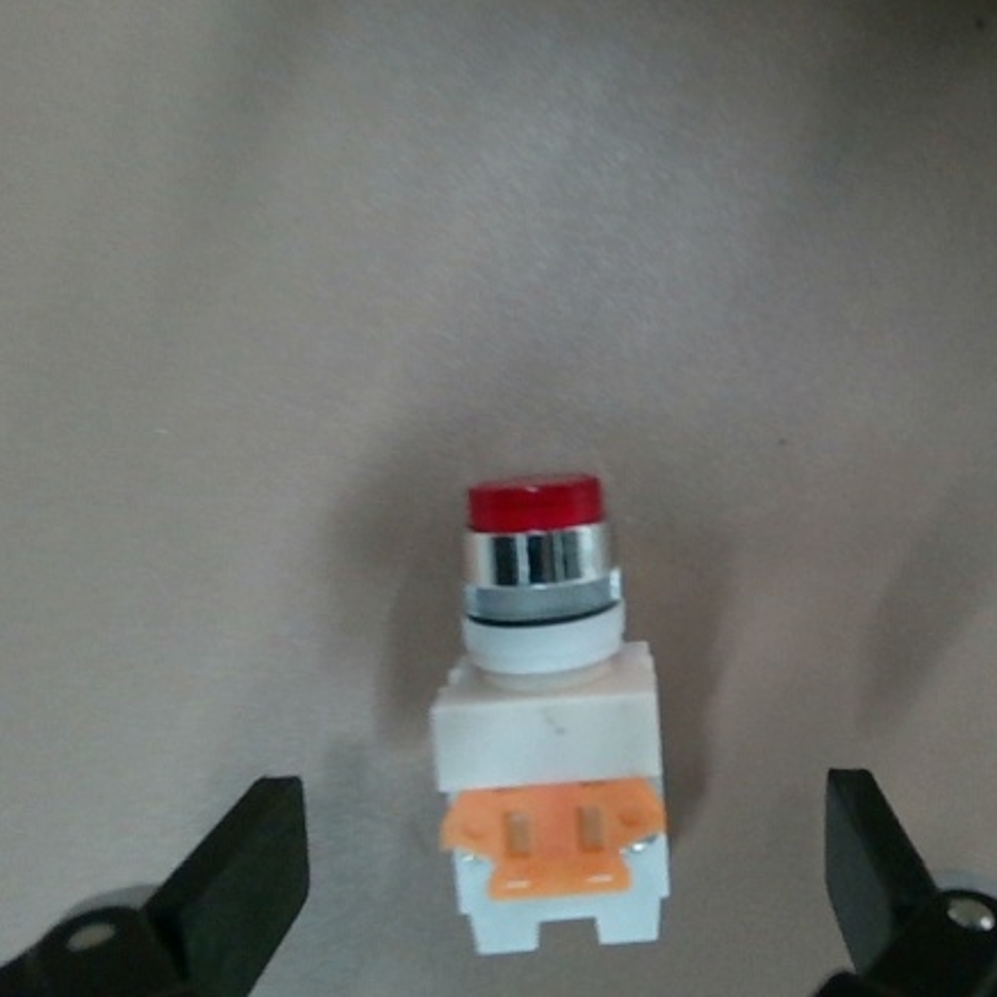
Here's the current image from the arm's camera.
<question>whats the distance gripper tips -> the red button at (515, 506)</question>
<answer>Something like 0.06 metres.</answer>
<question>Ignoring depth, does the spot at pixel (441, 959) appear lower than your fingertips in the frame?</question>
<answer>Yes.</answer>
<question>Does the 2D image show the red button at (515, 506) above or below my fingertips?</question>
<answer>In the 2D image, the red button at (515, 506) is above the fingertips.</answer>
